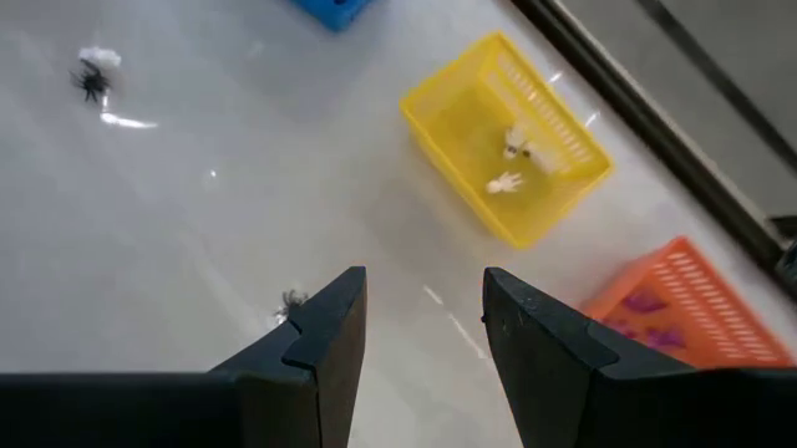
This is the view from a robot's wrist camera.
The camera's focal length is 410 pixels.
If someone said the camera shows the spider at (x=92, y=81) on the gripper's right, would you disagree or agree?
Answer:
disagree
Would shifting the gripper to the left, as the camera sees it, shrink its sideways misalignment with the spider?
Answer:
yes
